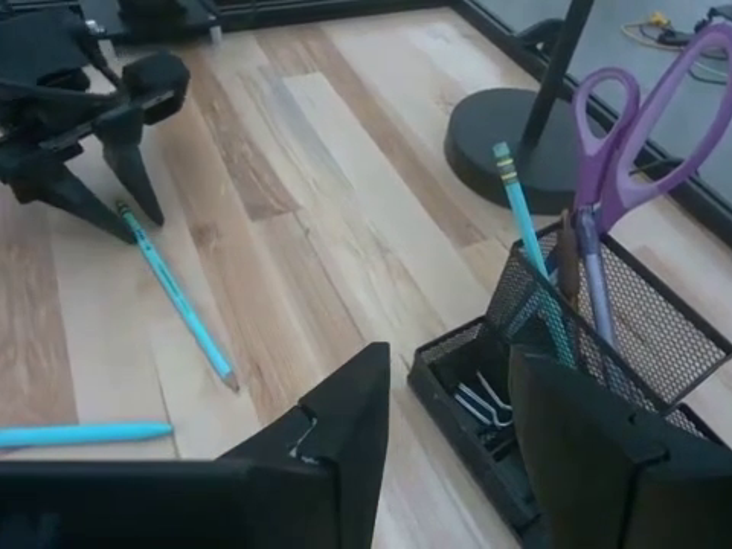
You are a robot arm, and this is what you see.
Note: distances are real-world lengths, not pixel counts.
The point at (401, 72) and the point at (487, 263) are 27 centimeters apart.
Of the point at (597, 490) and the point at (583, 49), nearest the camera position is the point at (597, 490).
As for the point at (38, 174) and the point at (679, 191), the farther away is the point at (679, 191).
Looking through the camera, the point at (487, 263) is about 37 centimeters away.
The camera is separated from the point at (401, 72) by 53 centimeters.
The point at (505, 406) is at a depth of 28 centimeters.
